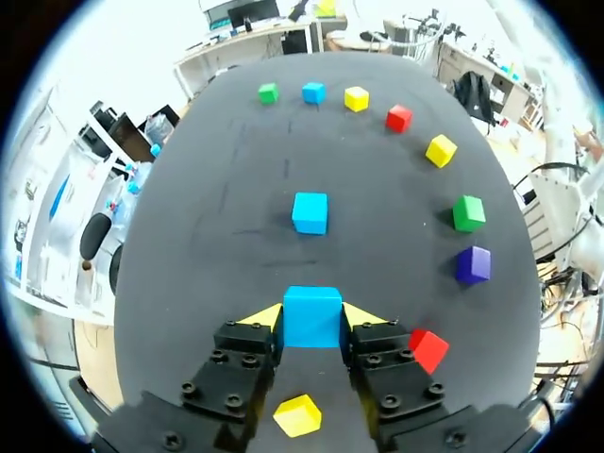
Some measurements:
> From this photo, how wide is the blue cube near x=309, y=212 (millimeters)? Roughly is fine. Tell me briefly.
Around 32 mm across.
